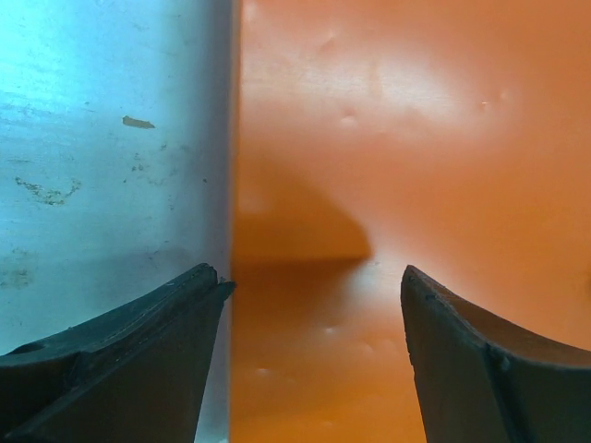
1. What's the camera's distance to point (x=196, y=61)?
Approx. 17.5 cm
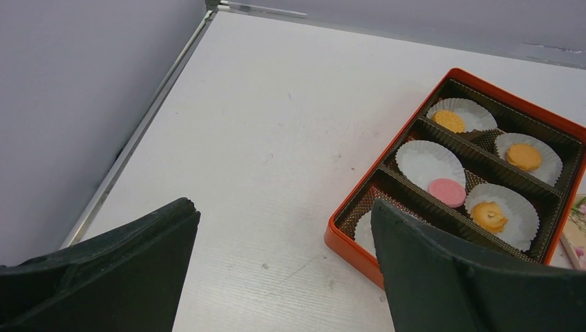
2. What's the camera's distance to point (x=171, y=245)?
Approx. 11.8 cm
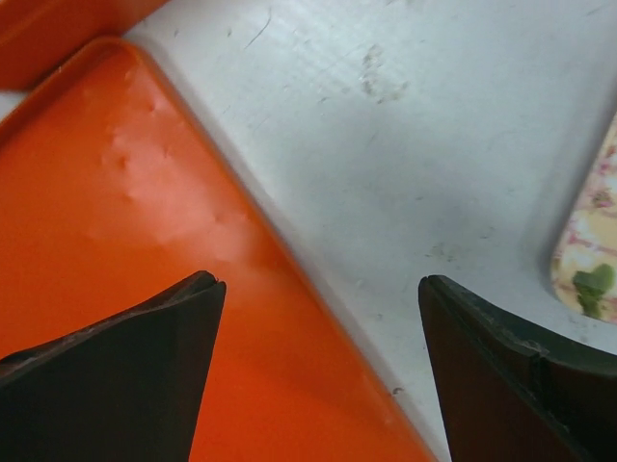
3. What's the camera's distance to point (x=445, y=132)?
Approx. 18.5 cm
